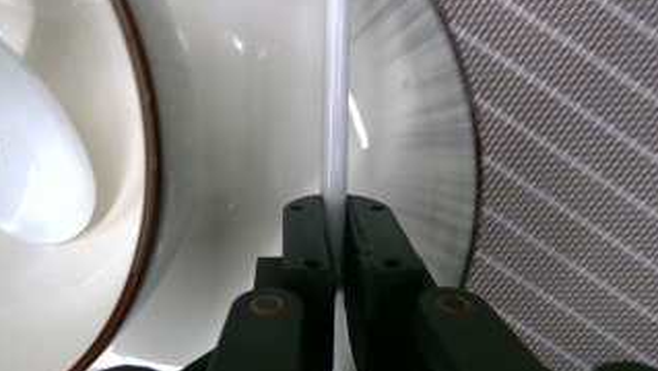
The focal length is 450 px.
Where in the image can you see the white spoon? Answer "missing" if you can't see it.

<7, 143>

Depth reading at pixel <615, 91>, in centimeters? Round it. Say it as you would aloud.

Thirteen centimetres

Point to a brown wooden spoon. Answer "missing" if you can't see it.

missing

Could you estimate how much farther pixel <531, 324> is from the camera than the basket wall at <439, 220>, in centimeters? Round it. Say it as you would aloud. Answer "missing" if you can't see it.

missing

